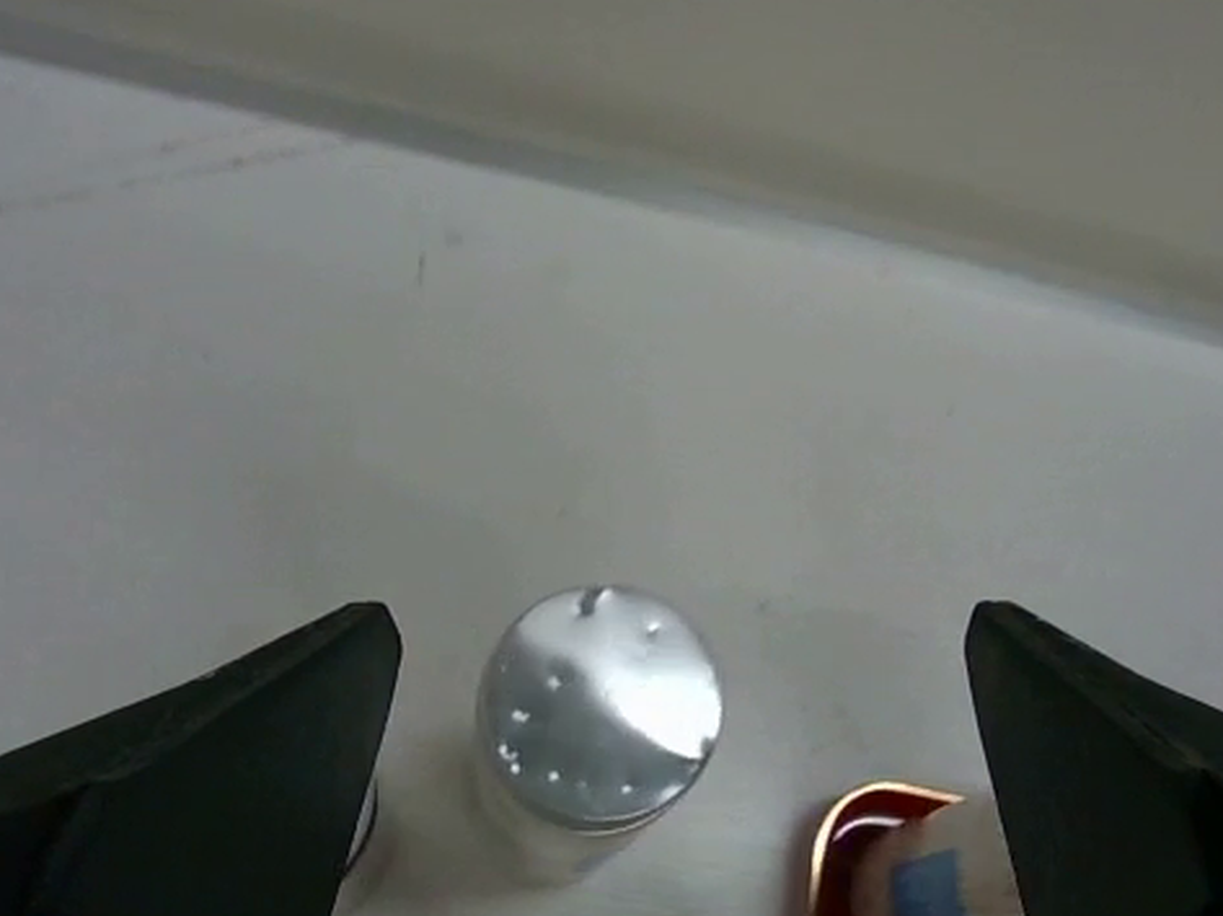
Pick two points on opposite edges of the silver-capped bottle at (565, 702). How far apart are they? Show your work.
Actual size ≈ 5.5 cm
Edges: (507, 632), (660, 817)
Apparent size = √((660 − 507)² + (817 − 632)²) = 240 px
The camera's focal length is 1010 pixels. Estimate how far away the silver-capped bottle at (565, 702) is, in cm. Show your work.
Depth = focal length × actual size ÷ apparent size = 1010 × 5.5 ÷ 240 = 23.1 cm
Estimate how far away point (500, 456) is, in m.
0.413
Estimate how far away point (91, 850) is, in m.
0.080
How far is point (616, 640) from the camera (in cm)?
23.7
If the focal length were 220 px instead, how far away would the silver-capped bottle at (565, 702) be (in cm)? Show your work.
Depth = focal length × actual size ÷ apparent size = 220 × 5.5 ÷ 240 = 5.0 cm
